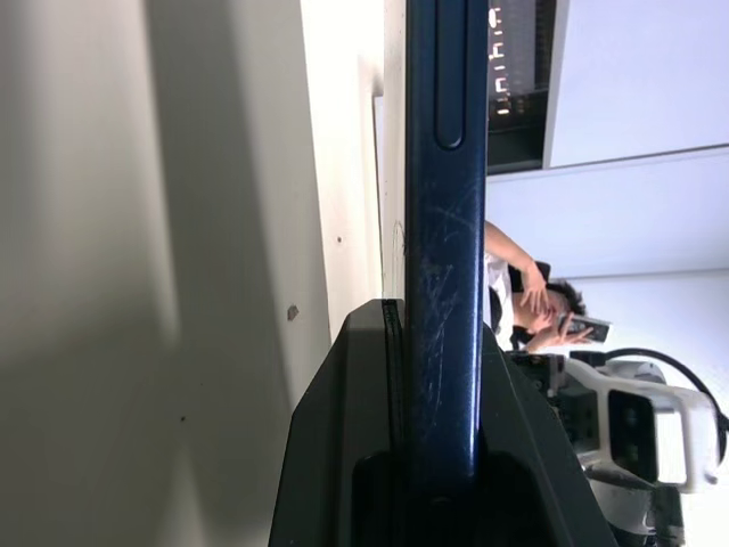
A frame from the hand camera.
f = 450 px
So how far away from us is the surface at (x=180, y=215) in this picture in centimetres?
10.0
Along the viewing direction, how far away is the surface at (x=270, y=262) in centimetres?
14.1
depth of the surface at (x=153, y=91)
I need it in centimetres.
9.4
